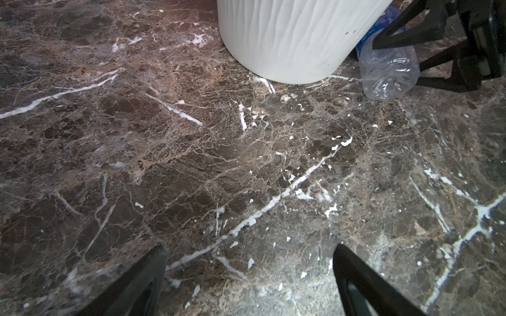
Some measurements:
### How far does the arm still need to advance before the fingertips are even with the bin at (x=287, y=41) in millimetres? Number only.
167

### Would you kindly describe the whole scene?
A dark brown marble-patterned surface with white veins fills most of the view. At the top stands a white container with a ribbed side, and to its right a clear plastic bottle with some blue on it sits by a black mechanical claw. Two dark gripper fingers reach in from the bottom edge.

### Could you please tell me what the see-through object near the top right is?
It looks like a clear plastic bottle.

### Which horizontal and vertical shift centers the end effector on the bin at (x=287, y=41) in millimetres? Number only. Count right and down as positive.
(47, -102)

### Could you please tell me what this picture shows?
The picture shows a white ribbed container on a dark brown marble-patterned surface, with a clear plastic bottle and a black mechanical claw beside it.

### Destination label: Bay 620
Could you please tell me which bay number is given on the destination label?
The destination label gives bay 620.

